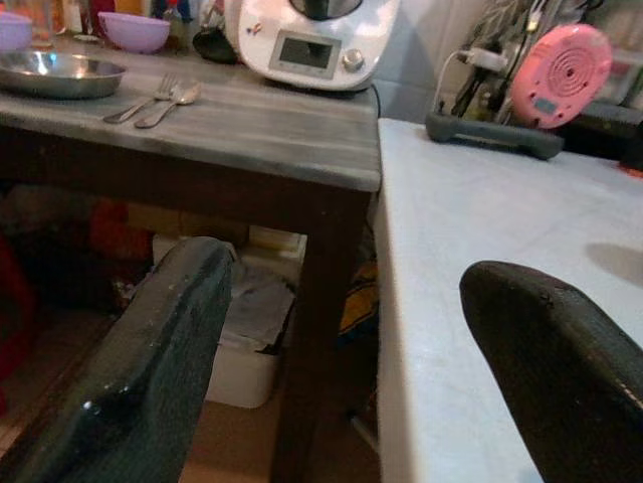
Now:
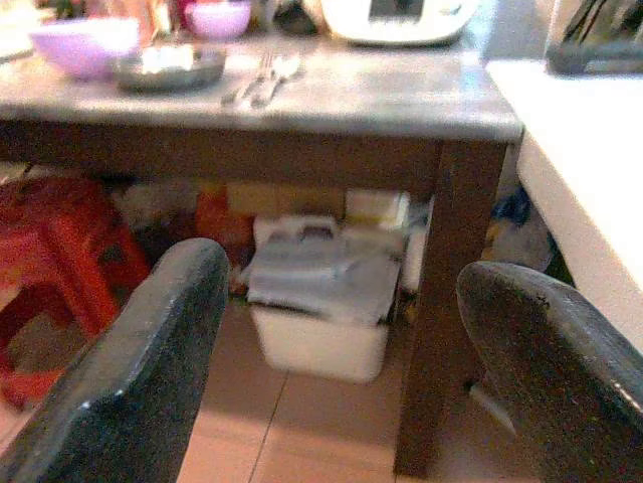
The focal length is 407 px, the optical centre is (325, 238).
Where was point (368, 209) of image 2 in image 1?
[269, 239]
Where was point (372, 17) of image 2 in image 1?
[283, 59]
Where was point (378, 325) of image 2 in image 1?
[265, 352]
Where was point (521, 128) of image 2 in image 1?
[379, 182]
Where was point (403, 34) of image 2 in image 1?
[310, 80]
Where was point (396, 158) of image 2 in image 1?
[273, 194]
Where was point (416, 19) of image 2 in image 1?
[322, 68]
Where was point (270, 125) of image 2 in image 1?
[151, 147]
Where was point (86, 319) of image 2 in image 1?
out of view
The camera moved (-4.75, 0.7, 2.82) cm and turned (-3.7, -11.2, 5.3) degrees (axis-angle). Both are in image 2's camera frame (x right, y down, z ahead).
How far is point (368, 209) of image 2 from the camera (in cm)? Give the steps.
Match in image 1: (269, 239)
Lens distortion: small
Without the rotation = (269, 239) rotated by (3.7, 11.2, -5.3) degrees = (348, 214)
Disparity in x = 348 − 368 = -20 px
Pixels from centre = 348 − 325 = 23 px
Depth = (focal length × move right − pixels from centre × move ahead) ÷ disparity = (407 × (-4.75) − 23 × 2.82) ÷ (-20) = (-1933.25 − 64.86) ÷ (-20) = -1998.11 ÷ (-20) = 99.9 cm
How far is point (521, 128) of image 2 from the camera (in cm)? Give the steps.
Match in image 1: (379, 182)
Lens distortion: small
Without the rotation = (379, 182) rotated by (3.7, 11.2, -5.3) degrees = (457, 143)
Disparity in x = 457 − 521 = -64 px
Pixels from centre = 457 − 325 = 132 px
Depth = (focal length × move right − pixels from centre × move ahead) ÷ disparity = (407 × (-4.75) − 132 × 2.82) ÷ (-64) = (-1933.25 − 372.24) ÷ (-64) = -2305.49 ÷ (-64) = 36.0 cm
